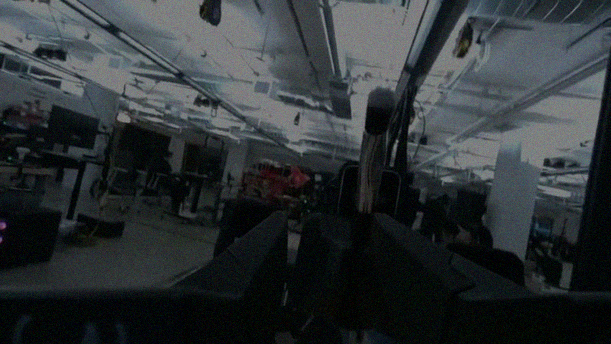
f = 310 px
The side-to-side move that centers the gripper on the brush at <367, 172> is 1.1 cm right.
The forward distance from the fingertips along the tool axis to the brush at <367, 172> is 0.6 cm.
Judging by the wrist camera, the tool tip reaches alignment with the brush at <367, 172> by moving up.
